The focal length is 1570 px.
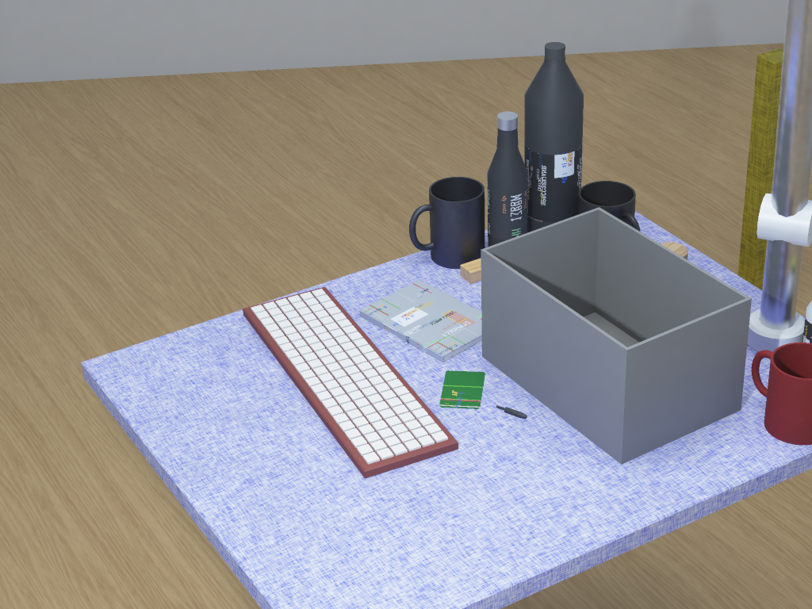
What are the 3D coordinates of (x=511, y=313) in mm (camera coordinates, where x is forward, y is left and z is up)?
(2071, -138, -12)

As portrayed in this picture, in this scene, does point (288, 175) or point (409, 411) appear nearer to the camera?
point (409, 411)

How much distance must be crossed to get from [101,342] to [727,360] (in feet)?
7.238

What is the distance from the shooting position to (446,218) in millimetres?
2338

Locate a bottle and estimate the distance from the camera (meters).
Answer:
(507, 185), 2.321 meters

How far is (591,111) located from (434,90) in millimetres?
525

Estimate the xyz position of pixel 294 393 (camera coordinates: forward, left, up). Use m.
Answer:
(2.113, 0.150, -0.120)

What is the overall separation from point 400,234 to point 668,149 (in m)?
0.925

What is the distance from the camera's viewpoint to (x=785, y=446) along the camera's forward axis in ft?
6.485

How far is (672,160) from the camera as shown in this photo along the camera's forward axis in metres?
4.603

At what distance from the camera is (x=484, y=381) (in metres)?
2.122

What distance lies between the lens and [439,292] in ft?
7.559

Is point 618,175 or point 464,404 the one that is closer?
point 464,404

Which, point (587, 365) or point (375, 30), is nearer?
point (587, 365)

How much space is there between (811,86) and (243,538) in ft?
2.903

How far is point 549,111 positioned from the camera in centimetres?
231.5

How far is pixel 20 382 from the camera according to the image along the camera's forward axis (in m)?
3.726

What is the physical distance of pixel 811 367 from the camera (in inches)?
79.10
